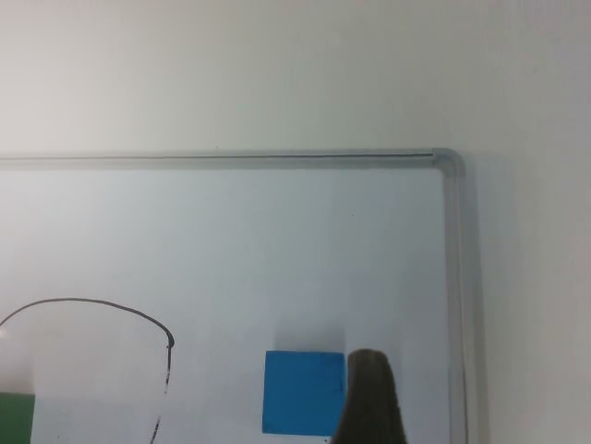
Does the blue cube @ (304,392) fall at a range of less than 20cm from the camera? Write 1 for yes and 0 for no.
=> 0
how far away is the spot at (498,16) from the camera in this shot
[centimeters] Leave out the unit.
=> 49.0
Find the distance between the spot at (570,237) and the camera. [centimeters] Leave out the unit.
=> 41.3
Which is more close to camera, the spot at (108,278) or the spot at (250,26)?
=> spot at (108,278)
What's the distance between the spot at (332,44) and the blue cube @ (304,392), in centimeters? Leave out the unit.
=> 31.0
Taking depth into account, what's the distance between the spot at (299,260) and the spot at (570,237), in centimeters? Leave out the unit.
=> 19.8
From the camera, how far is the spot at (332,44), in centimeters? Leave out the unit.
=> 50.2
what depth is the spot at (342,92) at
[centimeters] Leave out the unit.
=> 48.3
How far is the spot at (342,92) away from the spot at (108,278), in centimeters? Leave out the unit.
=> 24.7
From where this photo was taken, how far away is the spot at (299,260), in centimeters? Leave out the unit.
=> 42.9
